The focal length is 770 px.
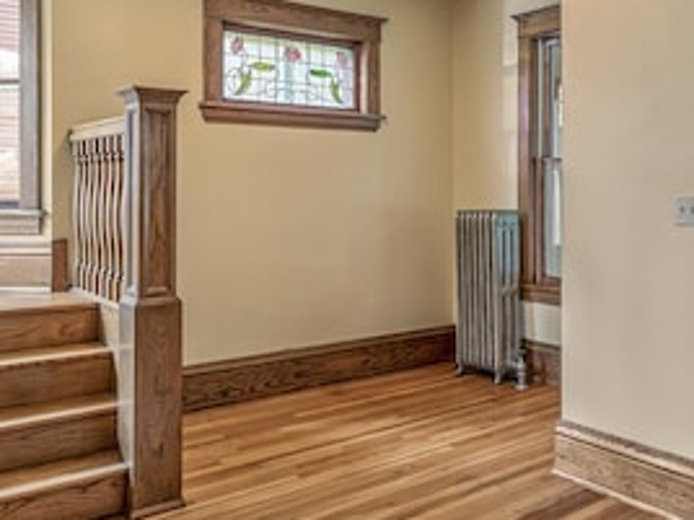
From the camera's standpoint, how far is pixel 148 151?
3173 mm

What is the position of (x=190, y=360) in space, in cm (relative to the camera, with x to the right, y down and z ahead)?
(-87, 57, 470)

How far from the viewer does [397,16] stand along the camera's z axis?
5.35 meters

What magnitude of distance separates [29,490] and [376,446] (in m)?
1.54

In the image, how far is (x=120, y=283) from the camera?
11.6ft

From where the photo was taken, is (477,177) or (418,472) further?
(477,177)

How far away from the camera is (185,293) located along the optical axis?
466 centimetres

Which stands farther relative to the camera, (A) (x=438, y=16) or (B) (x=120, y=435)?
(A) (x=438, y=16)

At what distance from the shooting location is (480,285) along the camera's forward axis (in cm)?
514

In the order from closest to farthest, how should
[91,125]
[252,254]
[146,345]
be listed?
[146,345], [91,125], [252,254]

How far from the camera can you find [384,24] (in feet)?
17.3

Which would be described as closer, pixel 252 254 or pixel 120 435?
pixel 120 435

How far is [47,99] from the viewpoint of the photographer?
4.27 m

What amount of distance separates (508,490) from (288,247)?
90.8 inches

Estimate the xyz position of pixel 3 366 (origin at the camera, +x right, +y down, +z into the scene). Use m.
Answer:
(-1.39, 0.42, 3.47)

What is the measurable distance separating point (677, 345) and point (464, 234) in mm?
2455

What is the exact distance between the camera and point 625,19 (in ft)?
9.61

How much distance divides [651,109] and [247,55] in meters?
2.80

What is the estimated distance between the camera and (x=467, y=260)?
5206mm

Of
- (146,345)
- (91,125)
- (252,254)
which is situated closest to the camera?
(146,345)

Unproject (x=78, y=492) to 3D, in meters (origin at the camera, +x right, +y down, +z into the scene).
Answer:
(-0.99, 0.87, 3.21)

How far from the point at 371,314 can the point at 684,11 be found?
3.20 meters

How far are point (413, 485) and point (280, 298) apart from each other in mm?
1908
